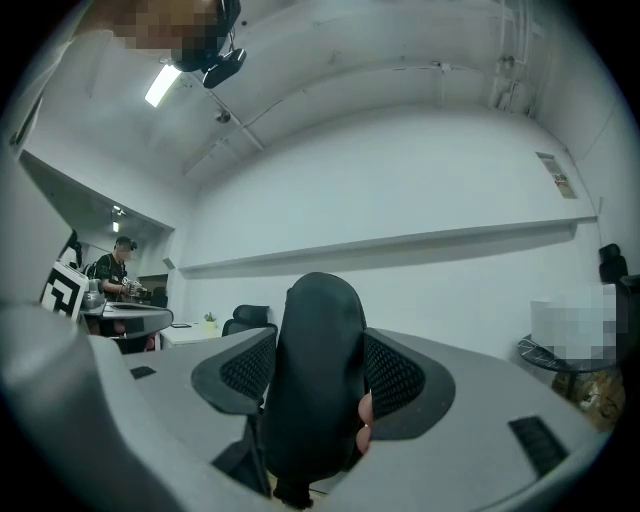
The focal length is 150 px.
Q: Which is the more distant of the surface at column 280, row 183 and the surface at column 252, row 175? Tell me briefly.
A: The surface at column 252, row 175, by depth.
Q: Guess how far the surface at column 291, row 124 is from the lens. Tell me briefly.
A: Somewhere near 1.61 m.
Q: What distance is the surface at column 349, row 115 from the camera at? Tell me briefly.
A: 1.45 m, roughly.
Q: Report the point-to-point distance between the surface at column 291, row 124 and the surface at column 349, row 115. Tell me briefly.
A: Best guess: 0.76 m.
